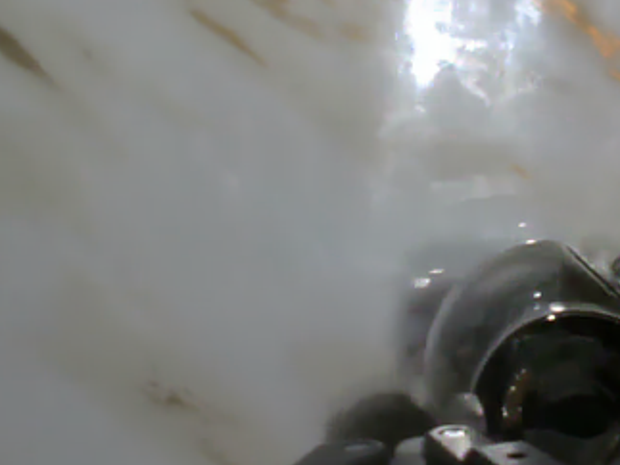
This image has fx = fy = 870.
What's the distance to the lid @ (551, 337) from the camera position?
That's 19.5 centimetres.
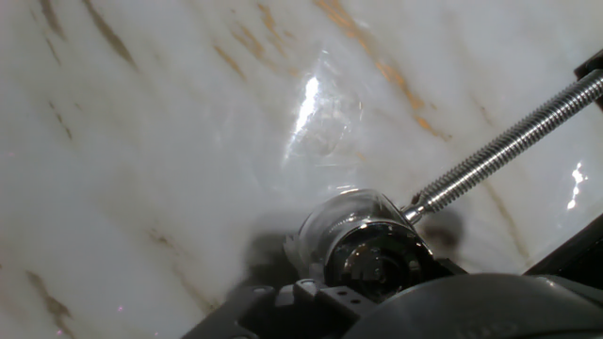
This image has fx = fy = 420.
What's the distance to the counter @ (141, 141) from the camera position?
That's 27.8 centimetres.
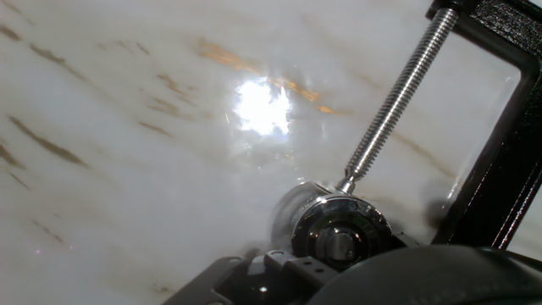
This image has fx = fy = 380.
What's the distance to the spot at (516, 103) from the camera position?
That's 29.0 centimetres.
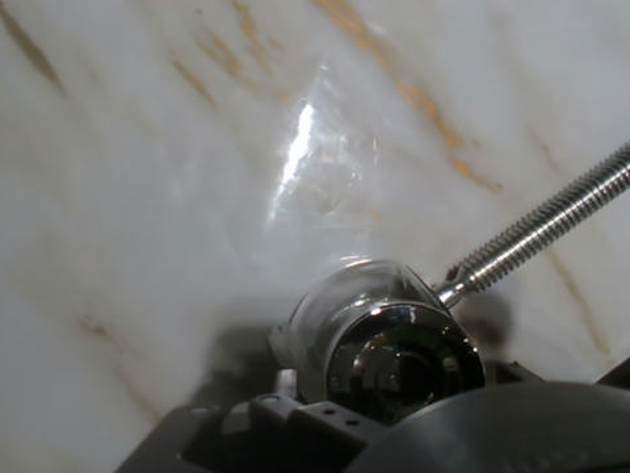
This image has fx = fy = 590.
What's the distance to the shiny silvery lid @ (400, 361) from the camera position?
That's 19.1 centimetres.
